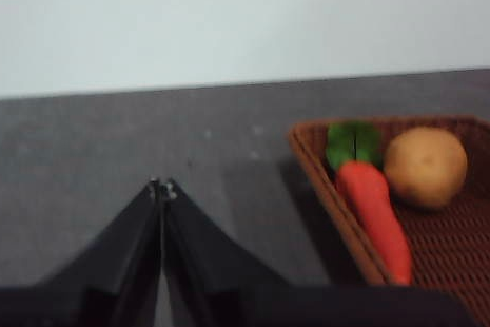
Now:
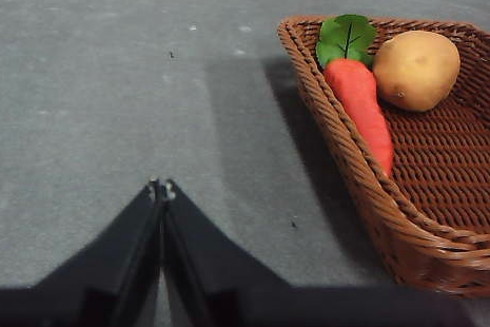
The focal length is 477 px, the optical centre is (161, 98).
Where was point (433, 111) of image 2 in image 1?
[449, 206]
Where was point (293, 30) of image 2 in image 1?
[301, 138]
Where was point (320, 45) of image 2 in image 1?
[329, 150]
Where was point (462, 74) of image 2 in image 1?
[472, 166]
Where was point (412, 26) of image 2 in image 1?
[416, 122]
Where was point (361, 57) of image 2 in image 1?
[371, 158]
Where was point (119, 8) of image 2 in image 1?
[137, 120]
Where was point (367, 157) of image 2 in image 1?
[381, 271]
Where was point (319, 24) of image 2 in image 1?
[326, 130]
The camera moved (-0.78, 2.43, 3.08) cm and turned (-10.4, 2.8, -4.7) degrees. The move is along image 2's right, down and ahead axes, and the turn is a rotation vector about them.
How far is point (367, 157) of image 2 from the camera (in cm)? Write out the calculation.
In image 1: (381, 271)
Lens distortion: small
Without the rotation = (381, 271) rotated by (10.4, -2.8, 4.7) degrees = (333, 191)
Disparity in x = 333 − 367 = -34 px
Pixels from centre = 333 − 161 = 172 px
Depth = (focal length × move right − pixels from centre × move ahead) ÷ disparity = (477 × (-0.78) − 172 × 3.08) ÷ (-34) = (-372.06 − 529.76) ÷ (-34) = -901.82 ÷ (-34) = 26.5 cm
